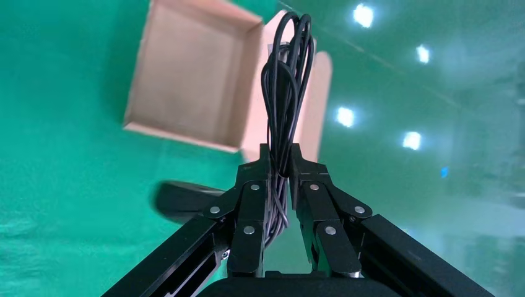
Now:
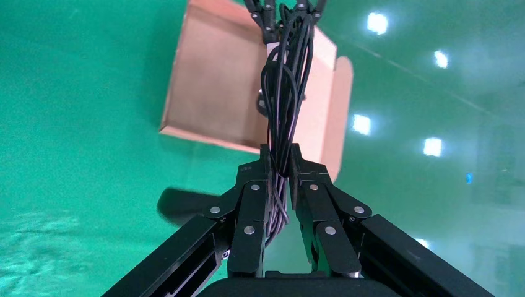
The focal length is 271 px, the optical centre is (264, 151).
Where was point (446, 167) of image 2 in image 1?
[423, 161]
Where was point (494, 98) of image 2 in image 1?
[471, 95]
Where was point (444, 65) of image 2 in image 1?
[425, 61]
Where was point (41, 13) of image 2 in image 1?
out of view
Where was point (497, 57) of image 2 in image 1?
[476, 53]
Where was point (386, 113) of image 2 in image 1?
[364, 109]
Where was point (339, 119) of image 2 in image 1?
[317, 115]
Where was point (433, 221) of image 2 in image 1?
[408, 216]
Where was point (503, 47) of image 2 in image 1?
[482, 44]
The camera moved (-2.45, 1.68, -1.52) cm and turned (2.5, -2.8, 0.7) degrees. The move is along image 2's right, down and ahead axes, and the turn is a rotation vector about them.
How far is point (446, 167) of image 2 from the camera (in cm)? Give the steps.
Same point in image 1: (423, 161)
Lens distortion: small
Corrected for the turn = (423, 161) rotated by (-2.5, 2.8, -0.7) degrees = (442, 171)
Parallax in x = 442 - 446 = -4 px, too small to triangulate
Estimated depth ~ 82.9 cm
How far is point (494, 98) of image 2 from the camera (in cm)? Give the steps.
Same point in image 1: (471, 95)
Lens distortion: small
Corrected for the turn = (471, 95) rotated by (-2.5, 2.8, -0.7) degrees = (490, 103)
Parallax in y = 103 - 98 = 5 px, too small to triangulate
Estimated depth ~ 98.0 cm
